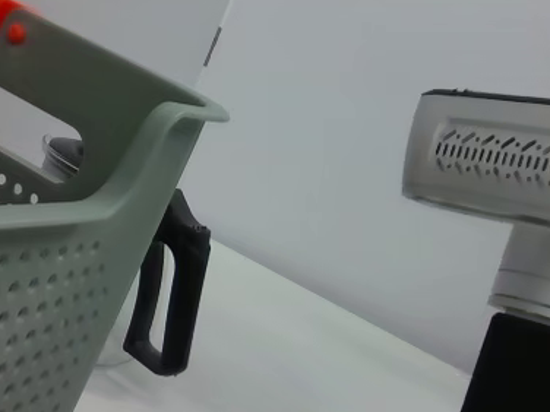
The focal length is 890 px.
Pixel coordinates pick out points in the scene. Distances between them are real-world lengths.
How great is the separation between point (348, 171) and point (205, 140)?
15.8 cm

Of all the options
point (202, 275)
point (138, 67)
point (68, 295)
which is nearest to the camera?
point (68, 295)

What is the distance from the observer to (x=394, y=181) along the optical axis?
89.5 cm

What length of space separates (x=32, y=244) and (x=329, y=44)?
678 millimetres

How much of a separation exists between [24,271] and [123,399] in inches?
10.76

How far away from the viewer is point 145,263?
526 mm

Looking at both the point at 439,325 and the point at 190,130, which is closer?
the point at 190,130

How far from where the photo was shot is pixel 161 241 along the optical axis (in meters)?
0.512

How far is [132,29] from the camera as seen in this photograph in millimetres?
774

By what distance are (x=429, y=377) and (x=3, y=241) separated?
625 mm

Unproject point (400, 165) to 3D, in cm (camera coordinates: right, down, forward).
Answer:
(12.4, -4.0, 89.2)

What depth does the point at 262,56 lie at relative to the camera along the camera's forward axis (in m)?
0.923

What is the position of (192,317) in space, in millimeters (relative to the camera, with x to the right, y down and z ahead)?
(-49, 66, 520)

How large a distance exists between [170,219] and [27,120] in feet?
0.782

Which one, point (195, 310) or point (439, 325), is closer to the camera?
point (195, 310)

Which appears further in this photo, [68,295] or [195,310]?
[195,310]

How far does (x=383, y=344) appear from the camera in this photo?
85.3 centimetres

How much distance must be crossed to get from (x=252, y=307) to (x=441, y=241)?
0.713 ft

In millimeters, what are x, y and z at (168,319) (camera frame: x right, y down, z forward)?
(-63, 67, 521)

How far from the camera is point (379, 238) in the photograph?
2.970 ft

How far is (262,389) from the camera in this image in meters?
0.623

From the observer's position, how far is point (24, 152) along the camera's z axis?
0.700m

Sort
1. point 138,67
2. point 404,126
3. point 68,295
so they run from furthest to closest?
1. point 404,126
2. point 138,67
3. point 68,295
